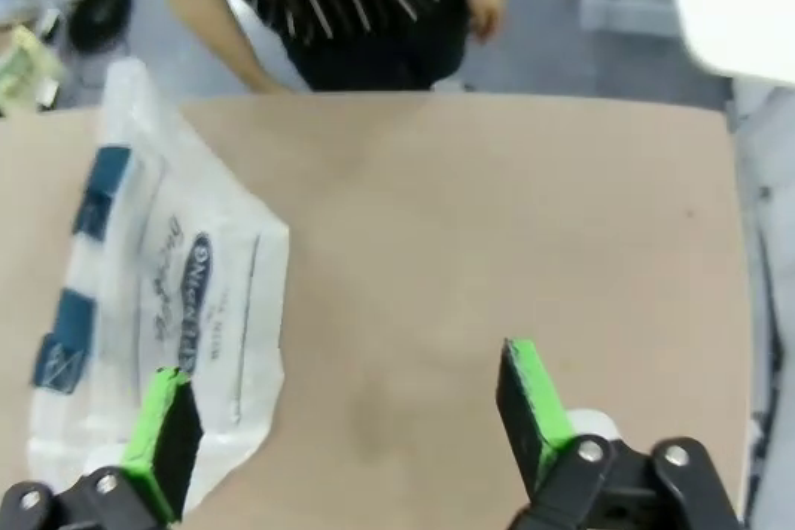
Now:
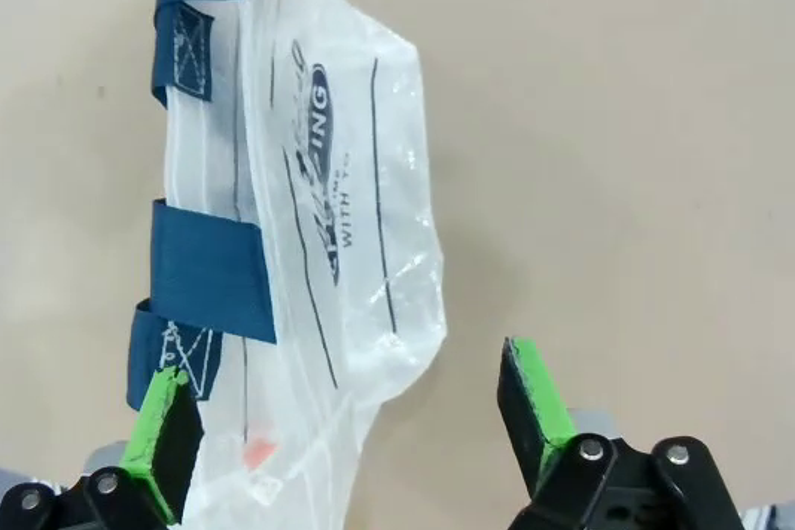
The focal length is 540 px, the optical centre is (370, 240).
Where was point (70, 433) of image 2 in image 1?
[23, 470]
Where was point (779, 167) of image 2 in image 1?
[587, 319]
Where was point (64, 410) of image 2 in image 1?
[23, 451]
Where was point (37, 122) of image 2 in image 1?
[44, 240]
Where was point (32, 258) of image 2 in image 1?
[22, 336]
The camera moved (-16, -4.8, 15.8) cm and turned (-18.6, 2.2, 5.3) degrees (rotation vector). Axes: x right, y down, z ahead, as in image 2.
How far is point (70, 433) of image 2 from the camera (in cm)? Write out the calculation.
In image 1: (23, 470)
Lens distortion: too large to triangulate
Estimated depth ~ 49.2 cm
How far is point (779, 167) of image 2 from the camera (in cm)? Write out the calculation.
In image 1: (587, 319)
Lens distortion: too large to triangulate
Estimated depth ~ 38.3 cm
